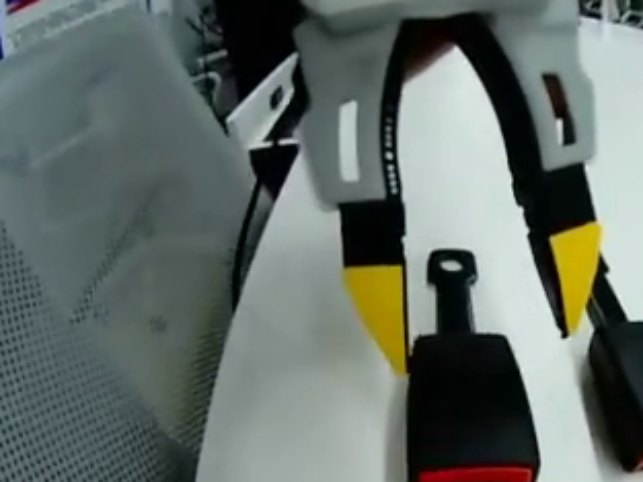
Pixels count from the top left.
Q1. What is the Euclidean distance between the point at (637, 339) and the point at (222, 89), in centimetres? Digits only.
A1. 159.9

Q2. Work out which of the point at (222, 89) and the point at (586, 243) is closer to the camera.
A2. point at (586, 243)

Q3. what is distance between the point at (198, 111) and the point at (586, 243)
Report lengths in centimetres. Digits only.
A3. 25.9

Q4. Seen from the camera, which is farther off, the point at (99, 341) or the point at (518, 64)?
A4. point at (99, 341)

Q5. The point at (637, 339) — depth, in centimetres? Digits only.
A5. 15.8

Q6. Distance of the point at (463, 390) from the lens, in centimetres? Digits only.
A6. 15.3

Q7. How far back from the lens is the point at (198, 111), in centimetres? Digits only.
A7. 29.2

